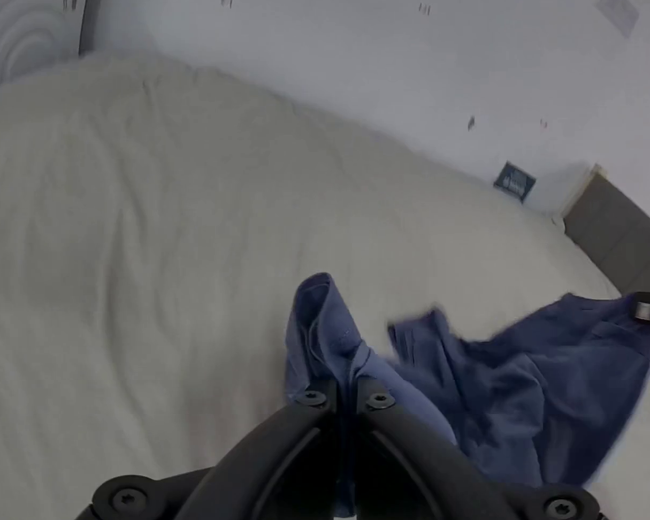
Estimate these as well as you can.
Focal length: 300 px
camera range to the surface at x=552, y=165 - 0.98 m
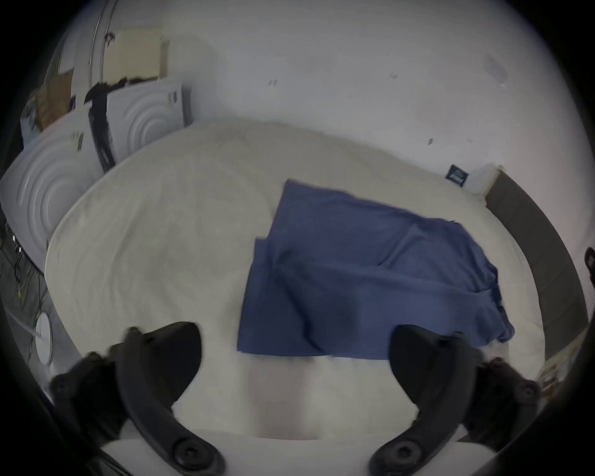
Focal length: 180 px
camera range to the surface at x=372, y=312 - 0.22 m
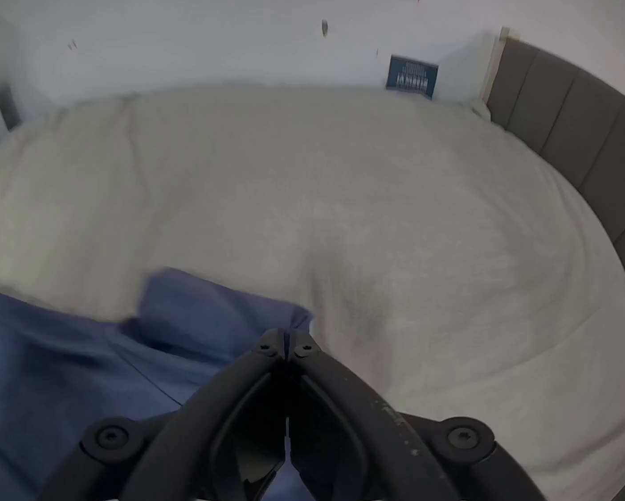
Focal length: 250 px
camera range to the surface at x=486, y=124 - 0.57 m
